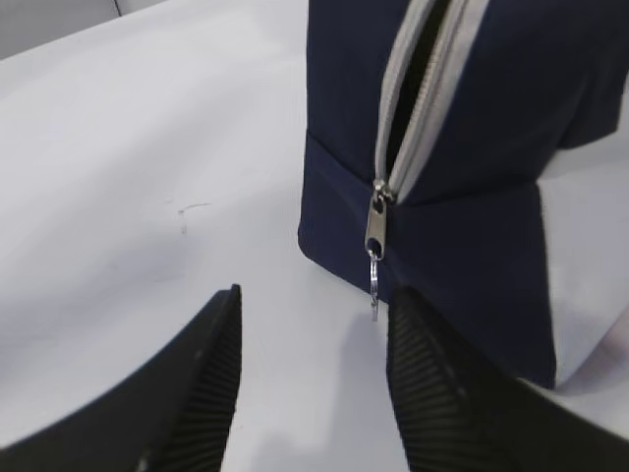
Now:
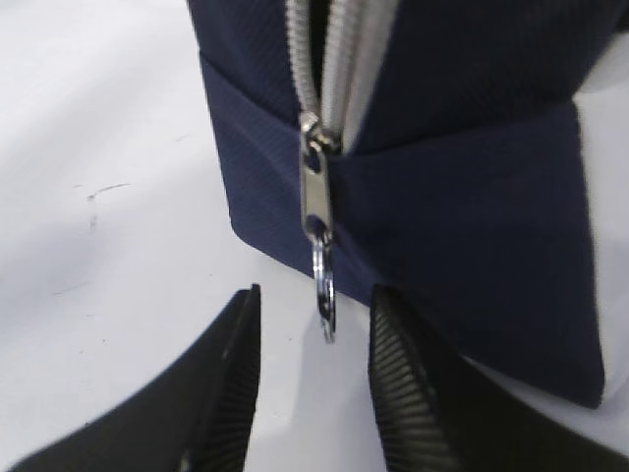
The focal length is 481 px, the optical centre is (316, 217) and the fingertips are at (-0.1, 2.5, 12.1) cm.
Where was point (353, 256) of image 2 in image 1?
[393, 269]
